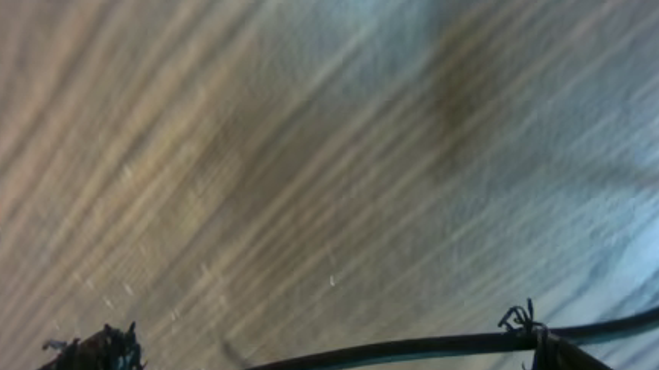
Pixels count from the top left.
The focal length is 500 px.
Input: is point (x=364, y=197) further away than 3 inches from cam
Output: yes
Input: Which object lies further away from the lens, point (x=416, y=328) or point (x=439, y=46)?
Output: point (x=416, y=328)
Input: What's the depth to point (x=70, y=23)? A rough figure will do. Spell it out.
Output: six inches
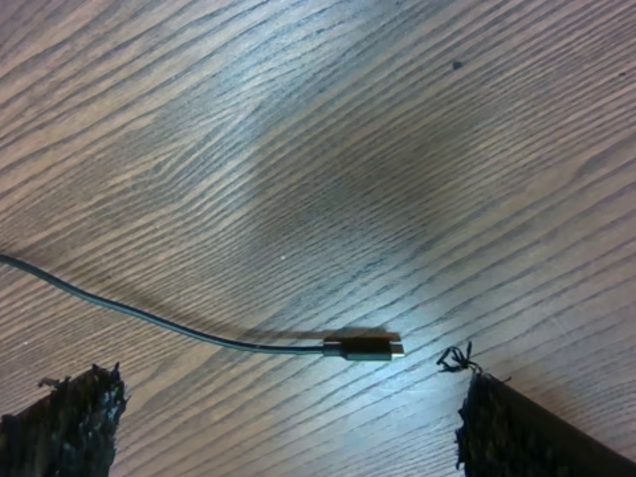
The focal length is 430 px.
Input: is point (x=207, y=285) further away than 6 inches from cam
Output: yes
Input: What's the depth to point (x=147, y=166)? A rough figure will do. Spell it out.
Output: eight inches
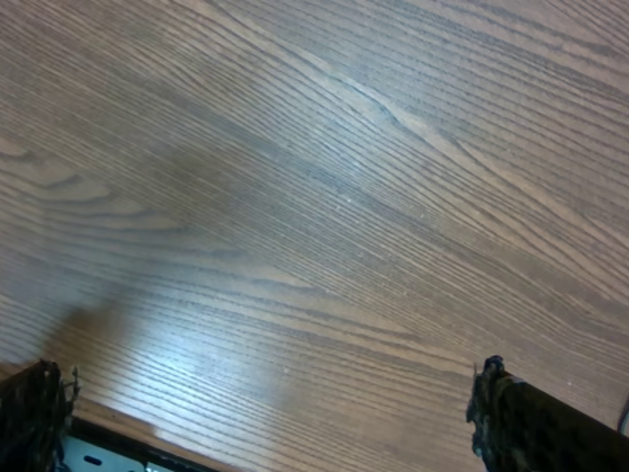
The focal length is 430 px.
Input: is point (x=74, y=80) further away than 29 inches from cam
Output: no
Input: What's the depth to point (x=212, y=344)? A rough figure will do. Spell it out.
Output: fourteen inches
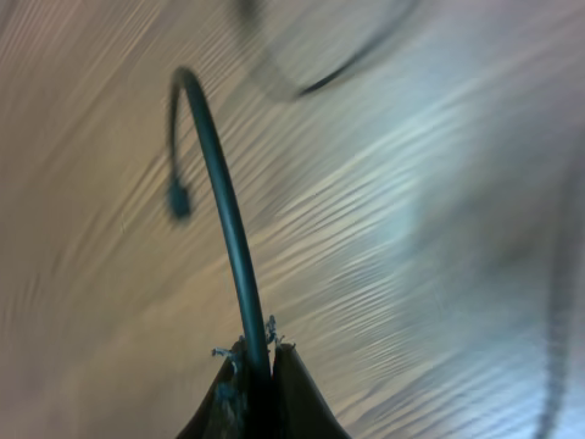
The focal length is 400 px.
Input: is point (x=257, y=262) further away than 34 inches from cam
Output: no
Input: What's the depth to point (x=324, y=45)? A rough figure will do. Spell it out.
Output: twelve inches
